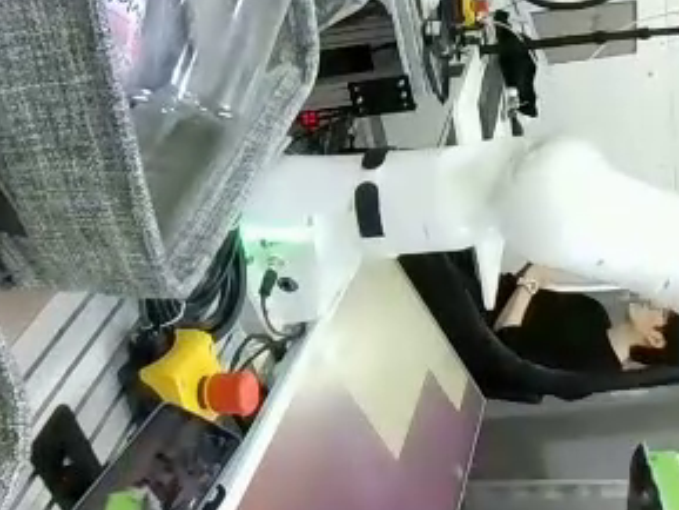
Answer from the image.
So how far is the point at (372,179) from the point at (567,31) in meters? roughly 2.18 m
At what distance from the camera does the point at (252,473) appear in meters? I'd say 0.82 m.
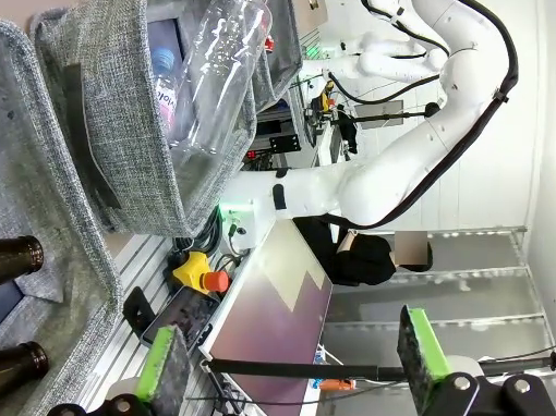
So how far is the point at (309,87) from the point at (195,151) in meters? roughly 1.58 m
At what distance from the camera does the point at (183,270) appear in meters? I'd say 0.69 m.
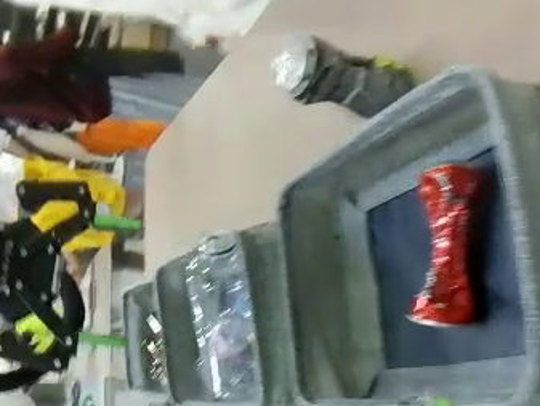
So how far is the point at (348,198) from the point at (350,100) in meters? roughly 0.11 m
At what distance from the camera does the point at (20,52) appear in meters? I'd say 2.12 m.
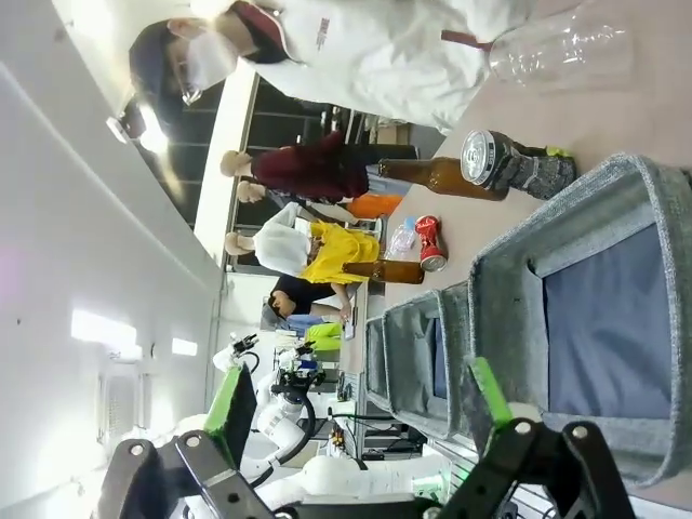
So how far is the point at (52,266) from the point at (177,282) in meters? roughly 2.17 m
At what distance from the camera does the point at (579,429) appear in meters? I'd say 0.08 m.
